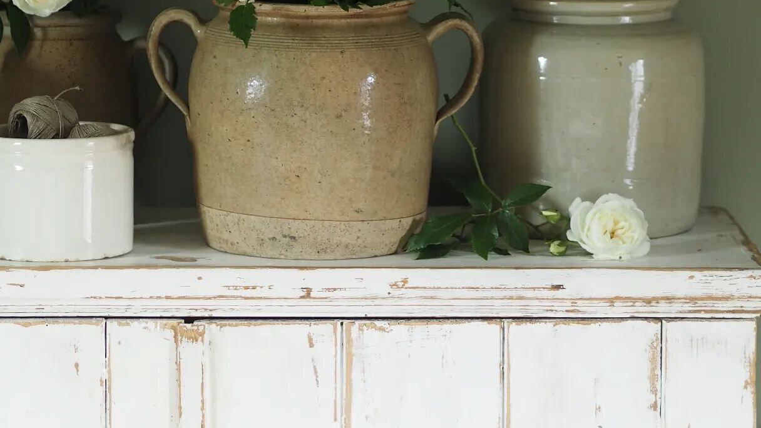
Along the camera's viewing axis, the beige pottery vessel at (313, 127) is 162 cm out.
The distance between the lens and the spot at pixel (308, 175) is 163 cm.
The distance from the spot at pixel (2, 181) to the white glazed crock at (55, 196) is 5 cm.
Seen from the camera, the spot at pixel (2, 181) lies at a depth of 164 cm.
